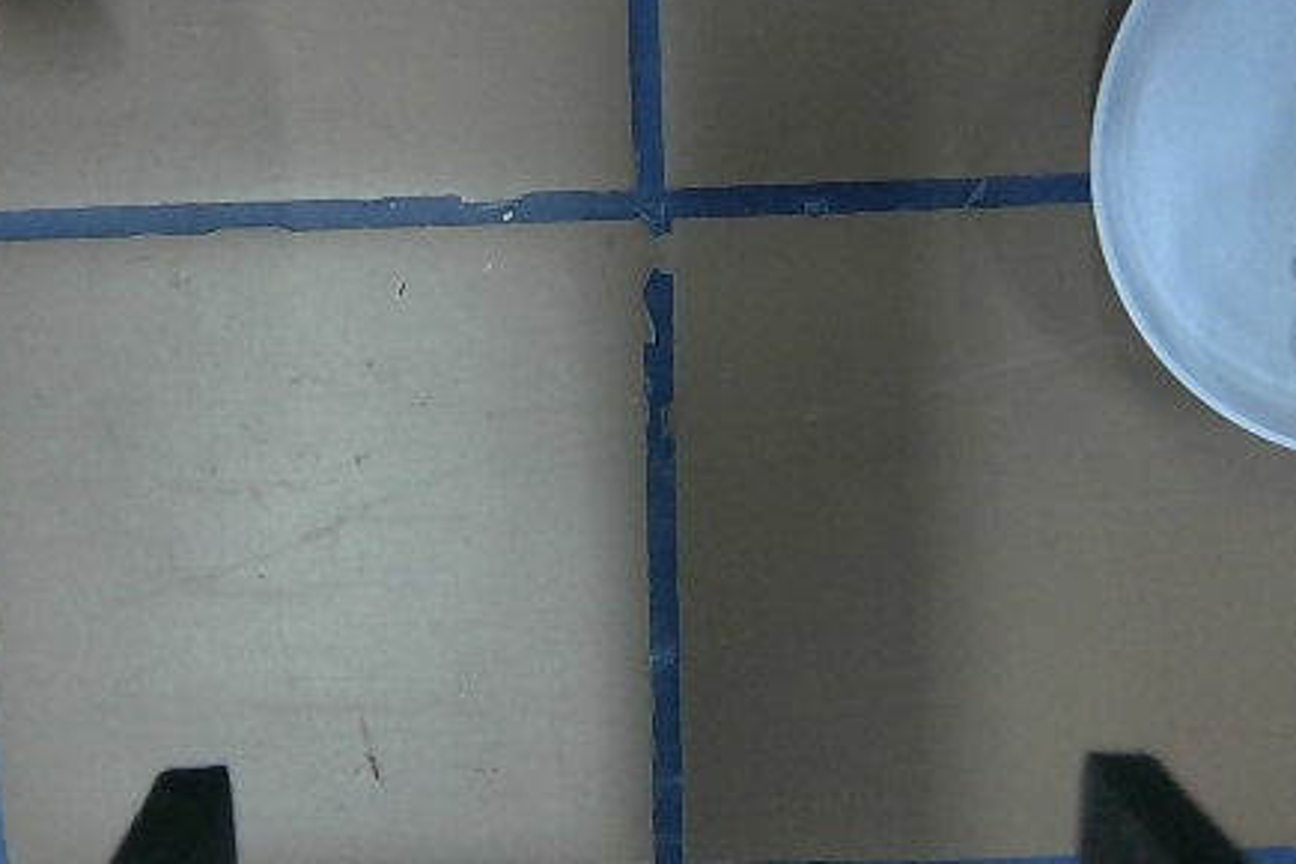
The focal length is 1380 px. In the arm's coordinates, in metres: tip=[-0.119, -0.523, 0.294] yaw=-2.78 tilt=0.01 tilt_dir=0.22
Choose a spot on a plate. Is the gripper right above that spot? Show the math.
Plate: pixel (1255, 31)
Where the gripper would land: (594, 367)
Gap right in the picture ~ 0.212 m
Gap up in the picture ~ 0.107 m
Picture right, in the arm's axes = (cos(yaw), sin(yaw)) = (cos(-2.78), sin(-2.78)) = (-0.935, -0.354)
Picture up, in the arm's axes = (-sin(yaw), cos(yaw)) = (0.354, -0.935)
Move = gap right * picture right + gap up * picture up = 0.212 * (-0.935, -0.354) + 0.107 * (0.354, -0.935) = (-0.160, -0.175) m
Goal = tip + move = (-0.119, -0.523) + (-0.160, -0.175) = (-0.279, -0.698) m
Length of the move = sqrt((-0.160)**2 + (-0.175)**2) = 0.237 m
Lined up (within 0.02 m)? 0.237 >= 0.02, so no
